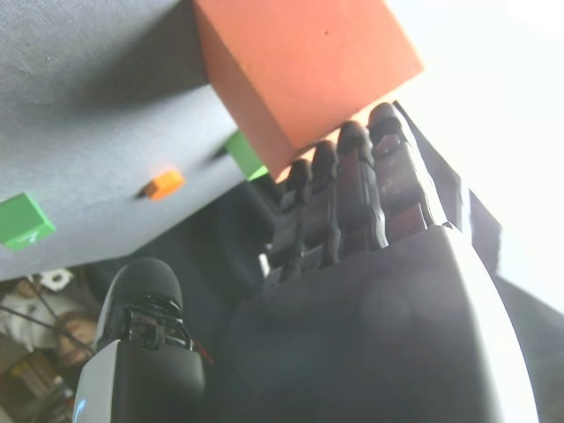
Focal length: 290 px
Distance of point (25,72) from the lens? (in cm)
Approx. 13.8 cm
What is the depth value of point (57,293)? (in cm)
Approx. 109.0 cm
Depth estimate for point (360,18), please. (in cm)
Approx. 17.1 cm
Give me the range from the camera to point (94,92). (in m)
Approx. 0.177 m
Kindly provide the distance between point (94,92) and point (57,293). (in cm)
Approx. 126.1 cm
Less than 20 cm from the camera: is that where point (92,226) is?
No
